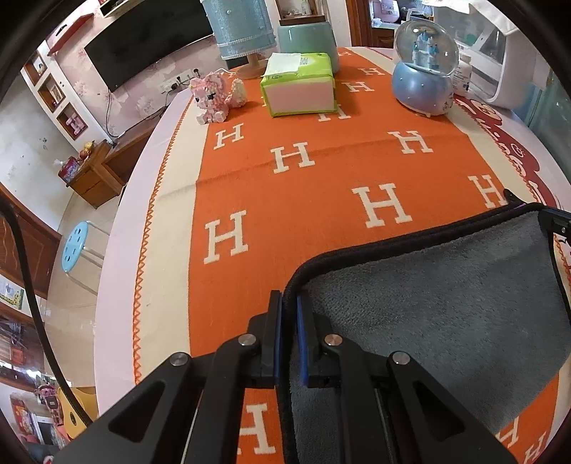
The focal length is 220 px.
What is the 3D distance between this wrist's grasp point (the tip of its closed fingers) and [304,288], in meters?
0.019

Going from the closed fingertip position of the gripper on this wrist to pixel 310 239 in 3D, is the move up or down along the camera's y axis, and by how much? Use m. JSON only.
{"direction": "up", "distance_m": 0.037}

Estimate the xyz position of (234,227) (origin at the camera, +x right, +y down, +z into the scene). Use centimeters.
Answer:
(-4.8, -1.3, 20.7)

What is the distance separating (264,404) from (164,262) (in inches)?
6.62

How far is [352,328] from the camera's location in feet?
0.445

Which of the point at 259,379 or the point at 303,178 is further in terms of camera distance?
the point at 303,178

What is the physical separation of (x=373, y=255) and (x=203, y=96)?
0.340 metres

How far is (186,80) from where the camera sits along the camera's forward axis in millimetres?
1362

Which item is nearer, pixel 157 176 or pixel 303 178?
pixel 303 178

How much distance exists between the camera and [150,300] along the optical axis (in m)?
0.189

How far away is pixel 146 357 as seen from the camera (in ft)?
0.528

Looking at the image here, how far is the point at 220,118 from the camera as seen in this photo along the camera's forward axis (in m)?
0.313

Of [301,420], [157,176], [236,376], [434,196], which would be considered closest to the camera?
[236,376]

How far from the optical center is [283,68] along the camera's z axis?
235 millimetres

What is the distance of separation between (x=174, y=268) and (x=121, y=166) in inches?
82.24

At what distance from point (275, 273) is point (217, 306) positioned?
5.7 centimetres

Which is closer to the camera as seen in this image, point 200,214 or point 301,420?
point 301,420

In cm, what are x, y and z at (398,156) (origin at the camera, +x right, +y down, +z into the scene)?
(12.8, -9.5, 20.8)

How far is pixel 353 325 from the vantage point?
0.136m

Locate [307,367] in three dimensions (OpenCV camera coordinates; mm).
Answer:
(8, 44, 68)

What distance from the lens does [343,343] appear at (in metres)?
0.075

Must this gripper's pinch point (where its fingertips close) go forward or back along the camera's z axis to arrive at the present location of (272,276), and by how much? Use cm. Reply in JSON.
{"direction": "forward", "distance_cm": 4.6}

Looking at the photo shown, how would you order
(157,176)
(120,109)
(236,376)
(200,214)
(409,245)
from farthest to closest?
(120,109)
(157,176)
(200,214)
(409,245)
(236,376)

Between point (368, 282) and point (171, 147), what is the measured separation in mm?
365

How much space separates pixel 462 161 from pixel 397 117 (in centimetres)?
11.0

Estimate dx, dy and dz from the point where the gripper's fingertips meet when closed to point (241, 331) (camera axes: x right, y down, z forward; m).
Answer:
(-0.033, 0.035, 0.030)

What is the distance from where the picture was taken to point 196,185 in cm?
25.1
